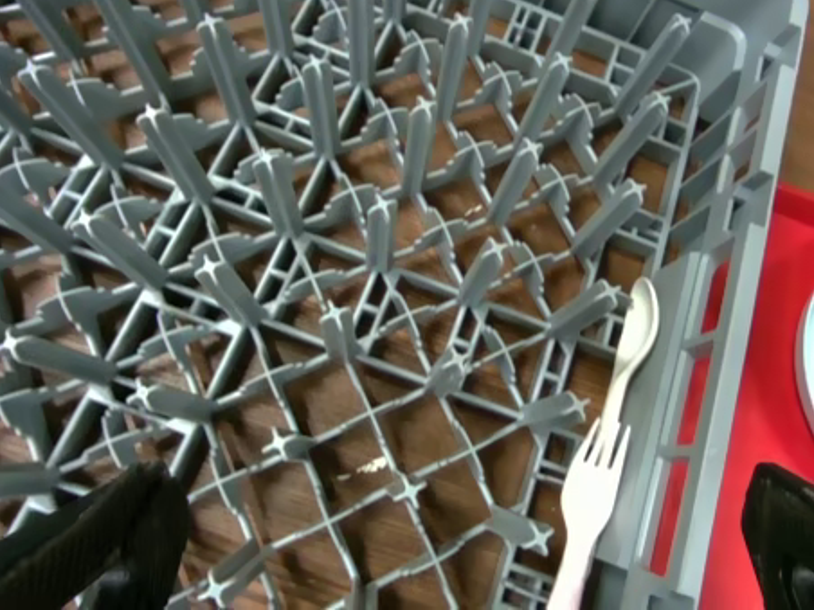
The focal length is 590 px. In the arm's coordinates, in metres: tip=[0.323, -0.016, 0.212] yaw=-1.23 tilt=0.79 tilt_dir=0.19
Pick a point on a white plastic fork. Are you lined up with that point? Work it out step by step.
White plastic fork: at (591, 486)
Going straight down, the gripper lands at: (399, 482)
Gap right in the picture ≈ 0.089 m
Gap up in the picture ≈ -0.001 m
Picture right, in the arm's axes = (cos(yaw), sin(yaw)) = (cos(-1.23), sin(-1.23)) = (0.334, -0.942)
Picture up, in the arm's axes = (-sin(yaw), cos(yaw)) = (0.942, 0.334)
Move = gap right * picture right + gap up * picture up = 0.089 * (0.334, -0.942) + (-0.001) * (0.942, 0.334) = (0.029, -0.084) m
Goal = tip + move = (0.323, -0.016) + (0.029, -0.084) = (0.352, -0.100) m
Distance to move = sqrt(0.029^2 + (-0.084)^2) = 0.089 m
Lined up (within 0.02 m)? 0.089 >= 0.02, so no
